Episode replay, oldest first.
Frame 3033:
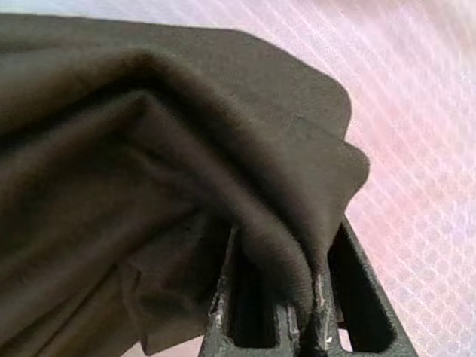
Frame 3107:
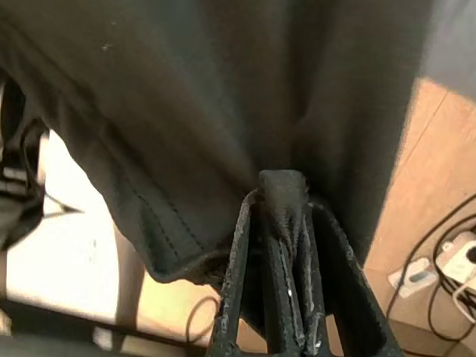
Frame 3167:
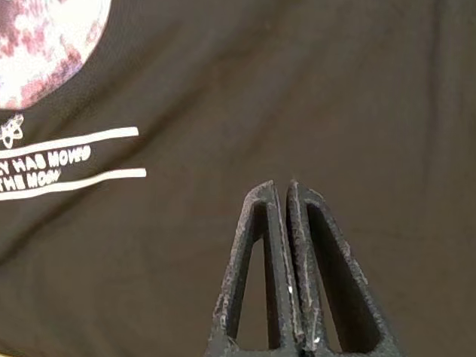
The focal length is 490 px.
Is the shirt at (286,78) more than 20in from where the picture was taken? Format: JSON {"value": false}
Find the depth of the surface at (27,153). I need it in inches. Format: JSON {"value_in": 10.7}
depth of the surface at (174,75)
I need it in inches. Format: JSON {"value_in": 9.4}
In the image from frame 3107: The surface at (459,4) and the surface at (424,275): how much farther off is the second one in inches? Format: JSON {"value_in": 28.1}
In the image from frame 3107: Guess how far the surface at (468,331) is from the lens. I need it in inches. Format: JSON {"value_in": 37.9}
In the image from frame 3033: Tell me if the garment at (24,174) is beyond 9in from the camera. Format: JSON {"value": false}
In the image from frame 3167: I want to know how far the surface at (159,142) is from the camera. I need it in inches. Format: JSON {"value_in": 9.6}
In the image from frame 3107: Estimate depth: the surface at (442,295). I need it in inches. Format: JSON {"value_in": 36.2}
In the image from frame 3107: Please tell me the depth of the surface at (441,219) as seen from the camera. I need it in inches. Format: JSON {"value_in": 33.0}
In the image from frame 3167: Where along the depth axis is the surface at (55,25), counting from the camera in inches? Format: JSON {"value_in": 10.2}
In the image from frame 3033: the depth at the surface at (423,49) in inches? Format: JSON {"value_in": 8.6}
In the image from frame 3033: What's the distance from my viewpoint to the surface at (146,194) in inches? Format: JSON {"value_in": 5.8}
